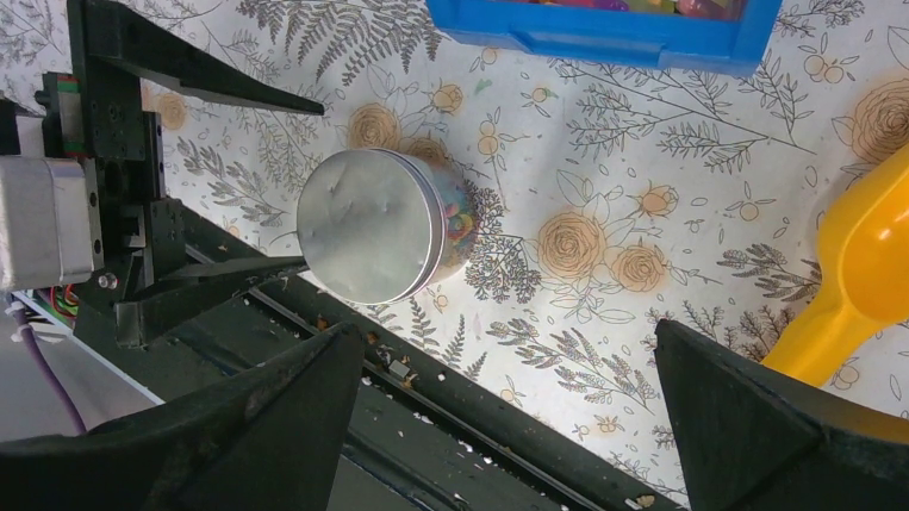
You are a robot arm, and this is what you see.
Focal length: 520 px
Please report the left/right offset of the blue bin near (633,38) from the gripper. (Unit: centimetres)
Right by 5.5 centimetres
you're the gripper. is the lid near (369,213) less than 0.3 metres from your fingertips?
Yes
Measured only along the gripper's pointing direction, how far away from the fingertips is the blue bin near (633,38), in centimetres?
14.3 centimetres
